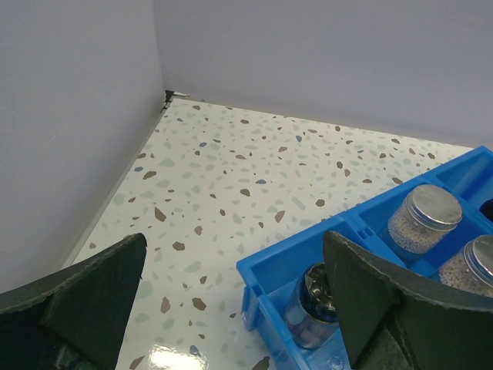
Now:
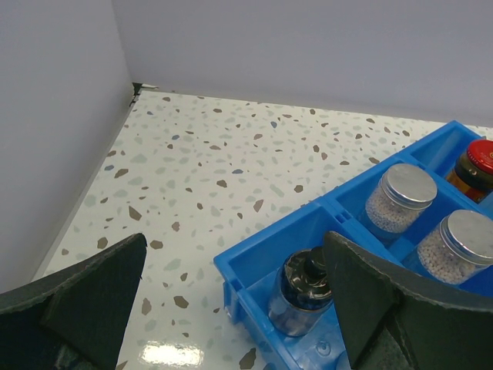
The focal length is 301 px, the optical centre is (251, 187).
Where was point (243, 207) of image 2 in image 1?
[264, 217]
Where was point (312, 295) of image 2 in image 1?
[331, 307]
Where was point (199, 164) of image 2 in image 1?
[224, 172]
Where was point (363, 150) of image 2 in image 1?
[386, 170]
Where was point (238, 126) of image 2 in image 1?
[264, 137]
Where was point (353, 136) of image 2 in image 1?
[378, 155]
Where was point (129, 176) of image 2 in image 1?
[157, 179]
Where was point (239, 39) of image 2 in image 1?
[271, 55]
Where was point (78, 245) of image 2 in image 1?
[105, 240]
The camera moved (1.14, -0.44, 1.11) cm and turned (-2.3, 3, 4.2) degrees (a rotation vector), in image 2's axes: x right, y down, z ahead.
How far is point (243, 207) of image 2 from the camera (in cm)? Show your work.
In image 1: (264, 217)
Lens distortion: small
Without the rotation = (264, 217) rotated by (2.3, -3, -4.2) degrees = (250, 204)
Parallax in x = 250 - 243 = 7 px, too small to triangulate
Depth by eye ≈ 47.9 cm
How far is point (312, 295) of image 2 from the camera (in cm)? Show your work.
In image 1: (331, 307)
Lens distortion: small
Without the rotation = (331, 307) rotated by (2.3, -3, -4.2) degrees = (321, 286)
Parallax in x = 321 - 312 = 9 px, too small to triangulate
Depth by eye ≈ 28.0 cm
